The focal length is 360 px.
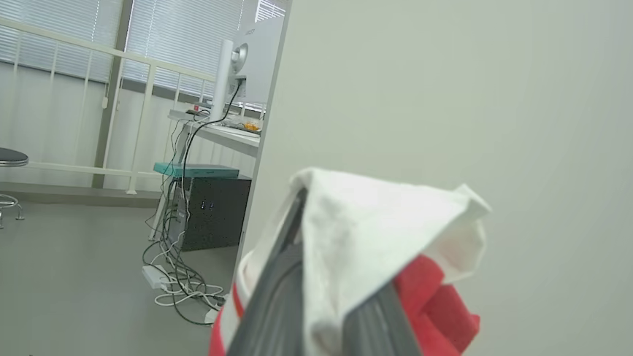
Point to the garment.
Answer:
[368, 233]

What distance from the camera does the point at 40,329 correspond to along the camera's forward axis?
1.245m

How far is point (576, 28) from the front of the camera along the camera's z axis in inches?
19.68

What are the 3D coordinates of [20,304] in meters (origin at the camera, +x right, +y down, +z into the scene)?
(-1.133, 0.484, 1.354)

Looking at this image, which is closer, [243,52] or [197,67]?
[243,52]

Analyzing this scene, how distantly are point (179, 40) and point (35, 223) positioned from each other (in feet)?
5.340

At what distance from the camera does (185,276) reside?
1.876 metres

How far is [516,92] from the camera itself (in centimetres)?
55.2

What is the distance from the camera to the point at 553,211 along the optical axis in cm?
49.4

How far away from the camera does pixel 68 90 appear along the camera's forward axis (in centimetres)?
253.3

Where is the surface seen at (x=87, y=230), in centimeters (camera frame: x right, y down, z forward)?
(-141.5, 32.3, 222.6)

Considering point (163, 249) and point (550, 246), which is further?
point (163, 249)

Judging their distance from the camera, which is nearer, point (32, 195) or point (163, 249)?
point (163, 249)

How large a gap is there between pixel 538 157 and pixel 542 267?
16.2 cm

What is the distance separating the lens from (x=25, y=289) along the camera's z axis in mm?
1464

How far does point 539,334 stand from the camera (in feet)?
1.592

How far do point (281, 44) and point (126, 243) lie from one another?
166.8 cm

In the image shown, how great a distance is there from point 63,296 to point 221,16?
7.735ft
